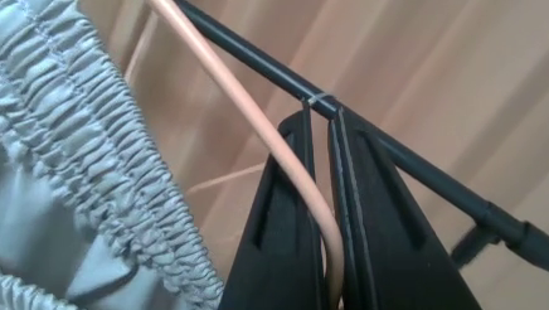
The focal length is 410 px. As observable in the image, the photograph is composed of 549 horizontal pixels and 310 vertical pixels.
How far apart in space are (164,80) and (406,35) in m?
0.424

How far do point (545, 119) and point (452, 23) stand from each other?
0.632 ft

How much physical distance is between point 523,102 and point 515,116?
0.022 metres

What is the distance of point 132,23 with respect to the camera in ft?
2.318

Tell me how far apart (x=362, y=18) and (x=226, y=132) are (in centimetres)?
31.8

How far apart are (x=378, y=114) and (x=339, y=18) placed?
15.9cm

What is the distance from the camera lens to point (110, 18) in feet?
2.354

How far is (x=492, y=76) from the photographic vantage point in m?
0.550

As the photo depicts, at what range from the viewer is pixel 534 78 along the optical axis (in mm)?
536

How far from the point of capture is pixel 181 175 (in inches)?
32.90

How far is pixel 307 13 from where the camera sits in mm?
592

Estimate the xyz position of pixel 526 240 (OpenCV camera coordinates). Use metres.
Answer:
(0.209, 0.070, 0.329)

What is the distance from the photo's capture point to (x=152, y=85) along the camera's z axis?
2.472 ft

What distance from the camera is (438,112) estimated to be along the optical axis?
598 mm

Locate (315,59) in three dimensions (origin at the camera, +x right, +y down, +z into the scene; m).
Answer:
(0.063, -0.146, 0.623)

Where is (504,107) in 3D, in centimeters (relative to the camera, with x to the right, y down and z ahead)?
(32.7, -6.7, 56.3)

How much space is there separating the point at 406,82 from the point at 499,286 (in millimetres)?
409

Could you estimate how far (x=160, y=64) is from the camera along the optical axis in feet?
2.388
